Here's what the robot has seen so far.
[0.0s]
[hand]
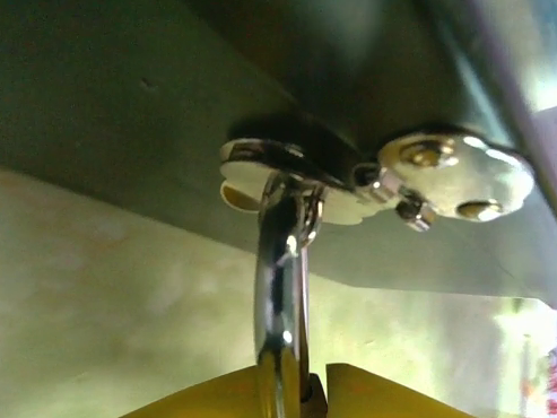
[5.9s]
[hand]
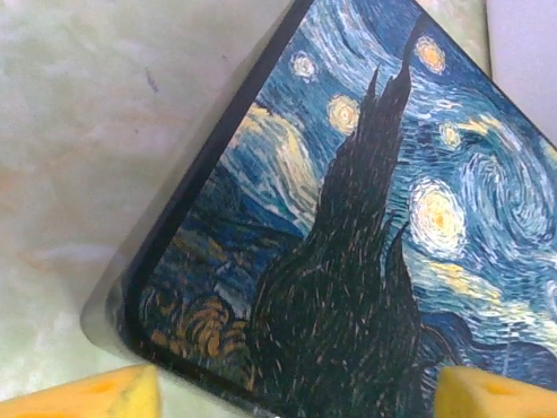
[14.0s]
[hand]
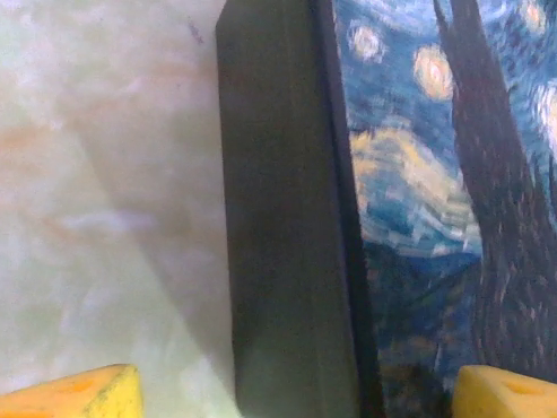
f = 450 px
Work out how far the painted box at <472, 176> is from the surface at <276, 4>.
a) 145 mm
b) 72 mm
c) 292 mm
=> b
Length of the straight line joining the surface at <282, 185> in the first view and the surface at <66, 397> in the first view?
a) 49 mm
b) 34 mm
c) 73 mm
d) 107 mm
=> c
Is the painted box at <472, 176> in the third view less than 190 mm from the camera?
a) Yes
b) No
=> a
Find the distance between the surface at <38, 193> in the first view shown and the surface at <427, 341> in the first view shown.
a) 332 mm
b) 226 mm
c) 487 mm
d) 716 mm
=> b
